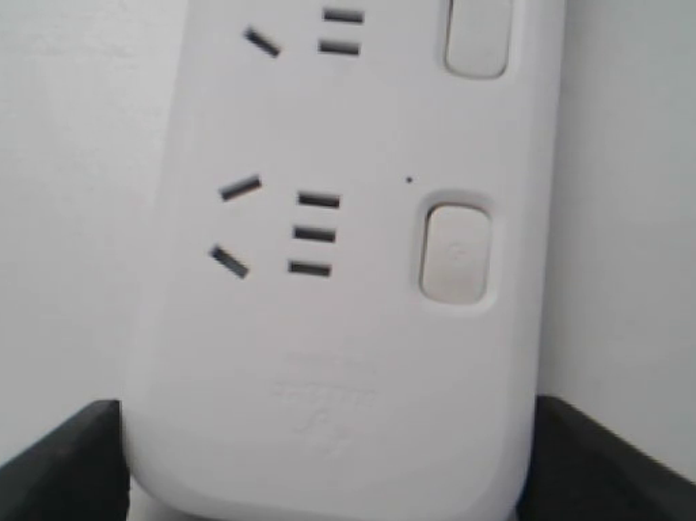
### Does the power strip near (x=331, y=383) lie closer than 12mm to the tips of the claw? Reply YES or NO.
NO

